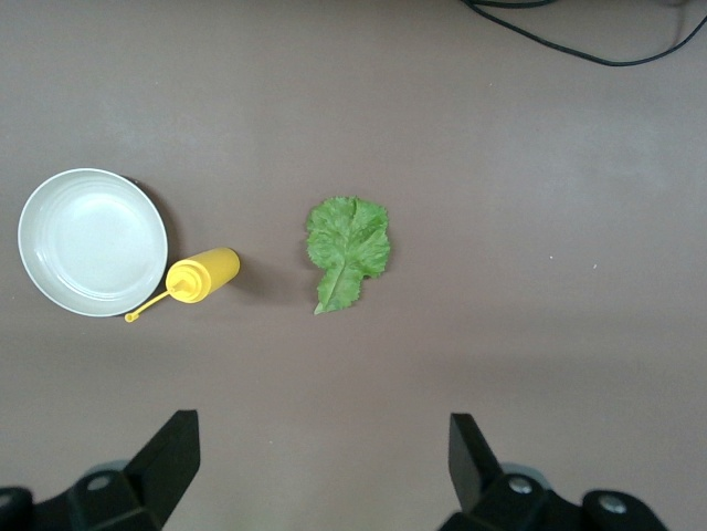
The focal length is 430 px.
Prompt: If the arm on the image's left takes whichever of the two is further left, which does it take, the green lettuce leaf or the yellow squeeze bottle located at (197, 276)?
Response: The yellow squeeze bottle

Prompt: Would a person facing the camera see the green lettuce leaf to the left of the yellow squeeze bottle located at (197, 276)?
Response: Yes

